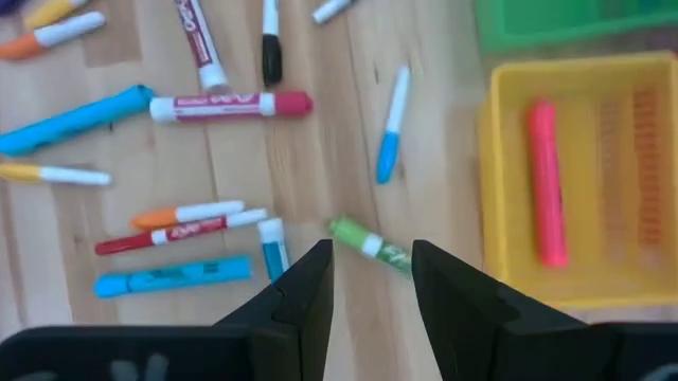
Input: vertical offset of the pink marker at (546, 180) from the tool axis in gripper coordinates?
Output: For the arm to point straight at the pink marker at (546, 180), its up/down shift in the gripper's frame is 2.3 cm down.
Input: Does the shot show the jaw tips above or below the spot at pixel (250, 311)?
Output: The jaw tips appear above the spot at pixel (250, 311) in the shot.
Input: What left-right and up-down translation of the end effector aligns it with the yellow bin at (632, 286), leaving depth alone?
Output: Approximately 18.6 cm to the right and 8.4 cm down.
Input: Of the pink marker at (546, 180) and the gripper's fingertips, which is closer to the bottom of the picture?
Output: The gripper's fingertips are nearer the bottom of the picture than the pink marker at (546, 180).
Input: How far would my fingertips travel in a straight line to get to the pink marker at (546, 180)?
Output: About 19.8 cm from the pink marker at (546, 180).
